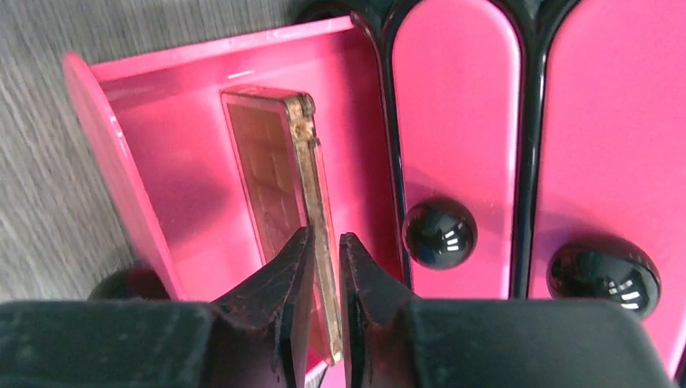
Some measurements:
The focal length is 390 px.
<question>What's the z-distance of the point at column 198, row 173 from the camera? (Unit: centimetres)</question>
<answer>It's about 17.2cm away.</answer>
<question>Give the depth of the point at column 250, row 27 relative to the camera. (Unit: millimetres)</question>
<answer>Roughly 183mm.</answer>
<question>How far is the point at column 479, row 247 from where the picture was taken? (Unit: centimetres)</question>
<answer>That's 16.7cm.</answer>
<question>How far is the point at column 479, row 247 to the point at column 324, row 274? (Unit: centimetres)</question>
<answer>6.7cm</answer>
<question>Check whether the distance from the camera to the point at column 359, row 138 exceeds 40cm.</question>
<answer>nope</answer>
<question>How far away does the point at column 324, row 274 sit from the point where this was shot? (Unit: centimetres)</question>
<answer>It's about 15.5cm away.</answer>
